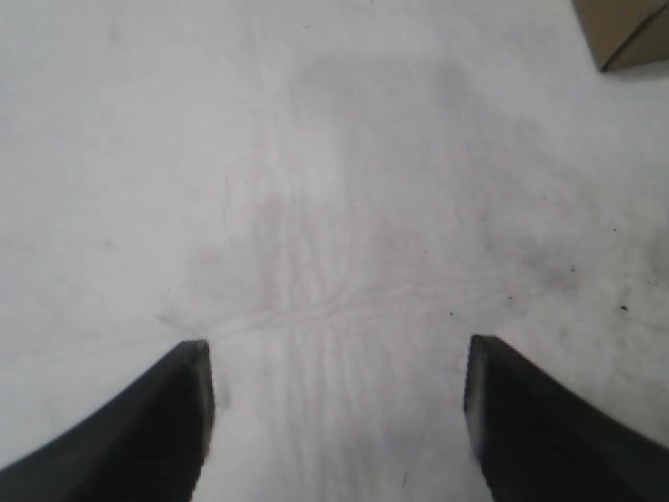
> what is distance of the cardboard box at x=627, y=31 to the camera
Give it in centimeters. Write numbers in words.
twenty-three centimetres
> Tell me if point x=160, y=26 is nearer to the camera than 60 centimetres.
yes
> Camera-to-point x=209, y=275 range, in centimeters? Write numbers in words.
twenty-three centimetres
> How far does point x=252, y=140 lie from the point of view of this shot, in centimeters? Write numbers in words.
twenty-five centimetres
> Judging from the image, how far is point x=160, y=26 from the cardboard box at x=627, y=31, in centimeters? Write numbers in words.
twenty-two centimetres
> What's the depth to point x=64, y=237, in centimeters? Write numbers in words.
twenty-four centimetres
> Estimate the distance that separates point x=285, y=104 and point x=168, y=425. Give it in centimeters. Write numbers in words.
nineteen centimetres
